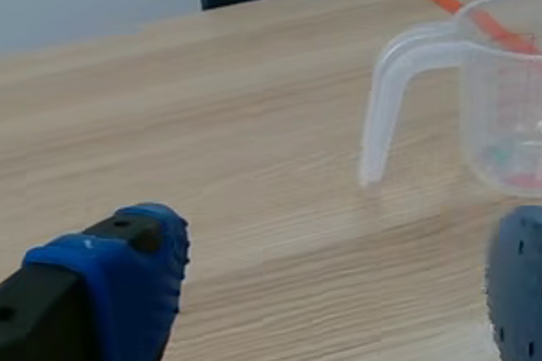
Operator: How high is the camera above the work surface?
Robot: The lens's height over the work surface is 224 mm.
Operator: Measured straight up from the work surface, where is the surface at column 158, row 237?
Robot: The surface at column 158, row 237 is 155 mm above the work surface.
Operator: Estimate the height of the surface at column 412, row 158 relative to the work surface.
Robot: Measured up from the work surface, the surface at column 412, row 158 is at 0 mm.
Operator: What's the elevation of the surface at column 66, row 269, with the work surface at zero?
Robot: The surface at column 66, row 269 is 162 mm above the work surface.
